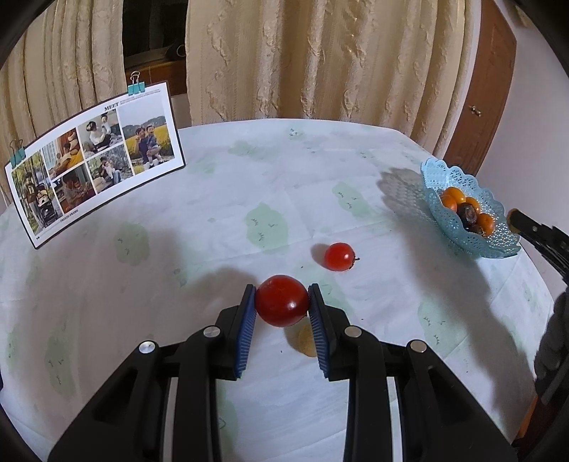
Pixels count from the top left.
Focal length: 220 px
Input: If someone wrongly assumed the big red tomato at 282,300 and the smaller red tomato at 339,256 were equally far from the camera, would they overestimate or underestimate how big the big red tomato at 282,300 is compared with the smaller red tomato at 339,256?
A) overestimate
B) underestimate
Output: A
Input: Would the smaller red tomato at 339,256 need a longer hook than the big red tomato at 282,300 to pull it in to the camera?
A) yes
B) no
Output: A
